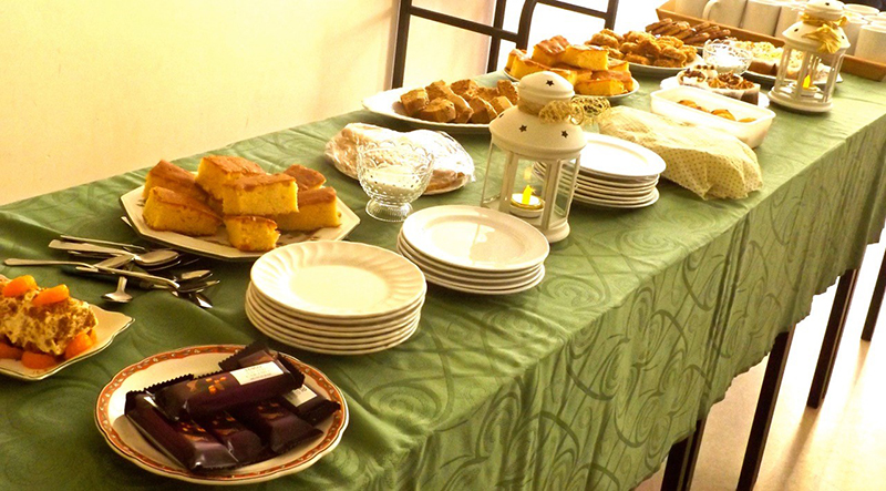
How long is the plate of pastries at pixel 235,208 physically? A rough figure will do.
About 1 foot.
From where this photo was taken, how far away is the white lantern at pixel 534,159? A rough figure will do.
About 6 feet.
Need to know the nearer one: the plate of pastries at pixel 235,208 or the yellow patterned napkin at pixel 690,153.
The plate of pastries is nearer the lens.
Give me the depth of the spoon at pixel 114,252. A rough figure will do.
About 6 feet.
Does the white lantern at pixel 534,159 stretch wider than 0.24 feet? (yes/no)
Yes
